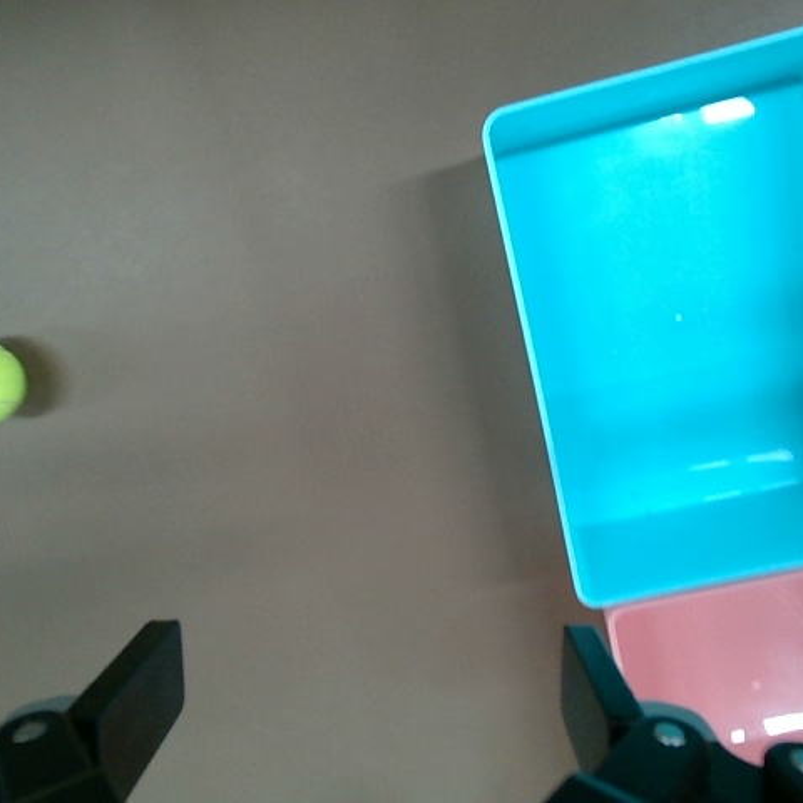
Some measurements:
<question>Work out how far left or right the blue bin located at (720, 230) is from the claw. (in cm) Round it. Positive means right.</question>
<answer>23</answer>
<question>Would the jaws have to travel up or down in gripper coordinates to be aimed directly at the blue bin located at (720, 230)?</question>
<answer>up</answer>
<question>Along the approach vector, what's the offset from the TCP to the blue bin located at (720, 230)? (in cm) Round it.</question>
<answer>32</answer>
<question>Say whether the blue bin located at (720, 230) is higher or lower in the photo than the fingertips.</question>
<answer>higher</answer>
